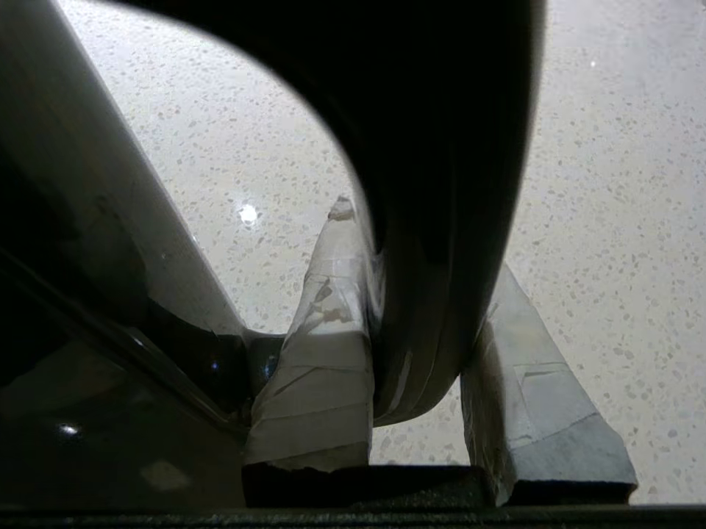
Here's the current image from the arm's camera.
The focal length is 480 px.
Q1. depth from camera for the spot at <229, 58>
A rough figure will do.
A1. 32 cm

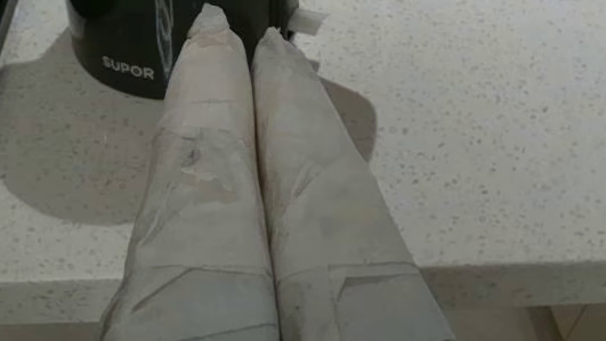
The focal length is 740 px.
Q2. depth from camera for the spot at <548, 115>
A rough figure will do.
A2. 42 cm

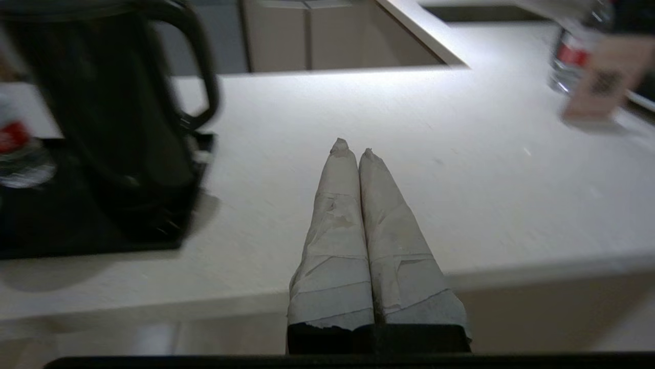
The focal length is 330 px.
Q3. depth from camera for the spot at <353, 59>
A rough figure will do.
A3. 196 cm

